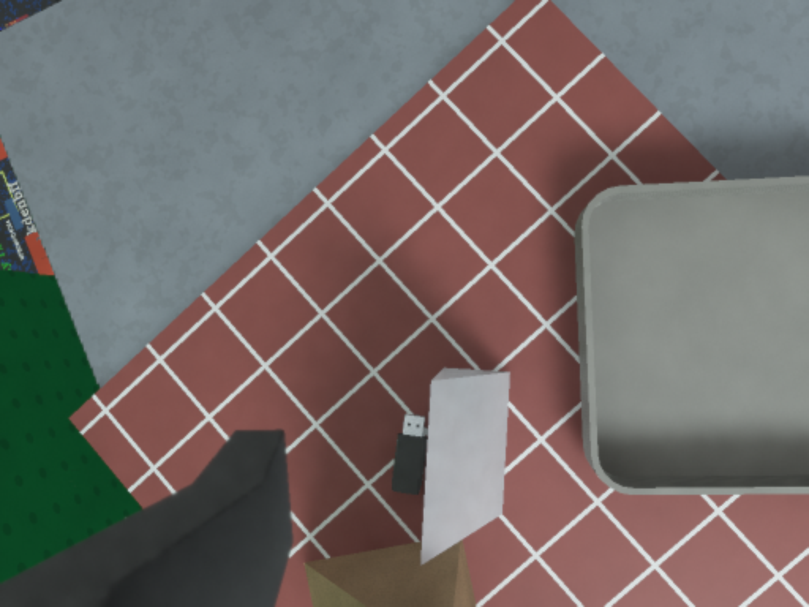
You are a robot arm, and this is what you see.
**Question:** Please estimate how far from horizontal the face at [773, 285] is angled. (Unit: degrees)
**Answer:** 0 deg

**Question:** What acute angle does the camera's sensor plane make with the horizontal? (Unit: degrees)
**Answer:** 7 deg

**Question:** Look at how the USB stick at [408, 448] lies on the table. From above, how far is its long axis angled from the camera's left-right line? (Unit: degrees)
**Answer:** 83 deg

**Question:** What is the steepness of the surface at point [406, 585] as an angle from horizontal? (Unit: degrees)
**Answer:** 90 deg

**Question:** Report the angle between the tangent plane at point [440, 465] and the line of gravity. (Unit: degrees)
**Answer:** 21 deg

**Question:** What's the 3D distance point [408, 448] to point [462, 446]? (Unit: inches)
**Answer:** 3 inches

